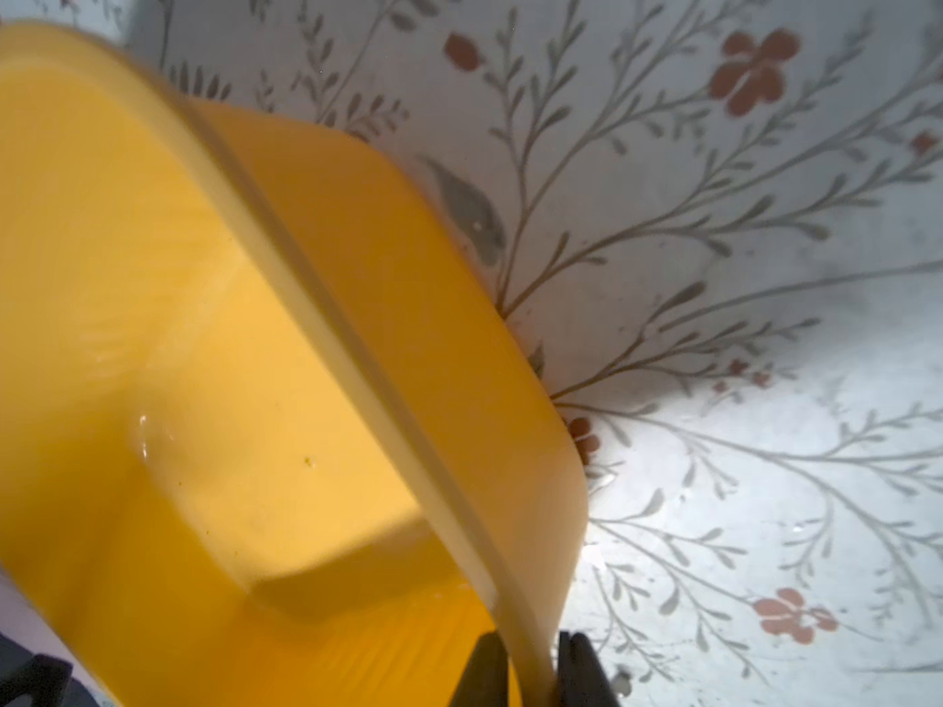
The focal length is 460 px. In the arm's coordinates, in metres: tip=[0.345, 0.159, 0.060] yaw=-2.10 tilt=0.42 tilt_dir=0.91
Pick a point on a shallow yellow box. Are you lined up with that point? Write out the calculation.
Shallow yellow box: pixel (256, 451)
Going straight down, the gripper lands at: (541, 656)
Offset right in the image ~ -0.150 m
Offset up in the image ~ -0.013 m, after correcting for the viewing angle (in raw pixels, the point is above the landing spot)
Image right, in the arm's axes = (cos(yaw), sin(yaw)) = (cos(-2.10), sin(-2.10)) = (-0.505, -0.863)
Image up, in the arm's axes = (-sin(yaw), cos(yaw)) = (0.863, -0.505)
Move = offset right * image right + offset up * image up = -0.150 * (-0.505, -0.863) + (-0.013) * (0.863, -0.505) = (0.065, 0.136) m
Target = tip + move = (0.345, 0.159) + (0.065, 0.136) = (0.410, 0.295) m
Length of the move = sqrt(0.065**2 + 0.136**2) = 0.151 m
Lined up (within 0.02 m)? 0.151 >= 0.02, so no
